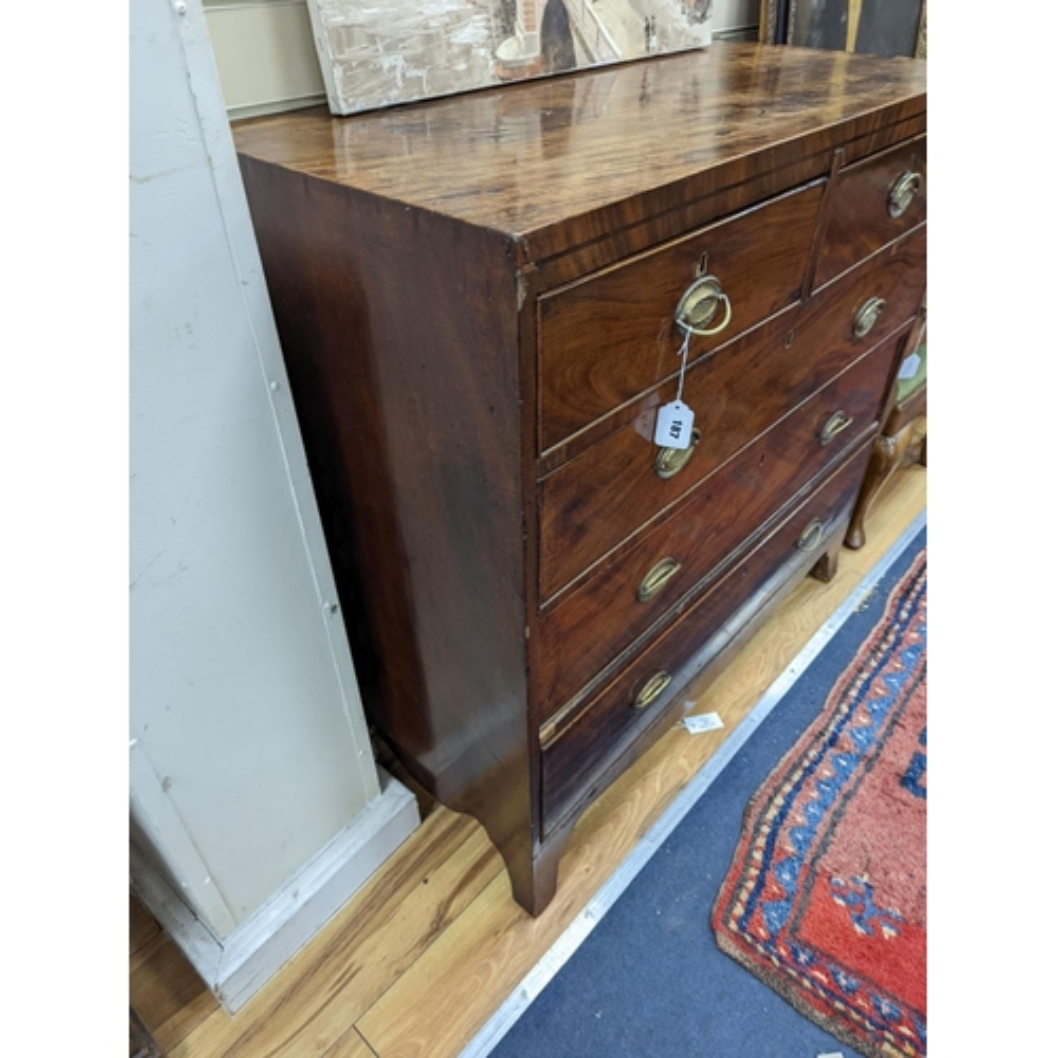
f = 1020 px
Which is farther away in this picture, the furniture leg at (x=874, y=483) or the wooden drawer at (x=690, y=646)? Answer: The furniture leg.
